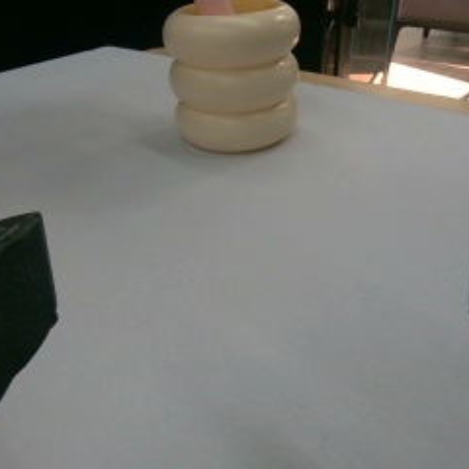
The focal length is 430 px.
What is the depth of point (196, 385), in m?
0.168
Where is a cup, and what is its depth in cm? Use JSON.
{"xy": [235, 83], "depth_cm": 30.3}
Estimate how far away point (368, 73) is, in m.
1.905
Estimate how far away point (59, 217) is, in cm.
27.6
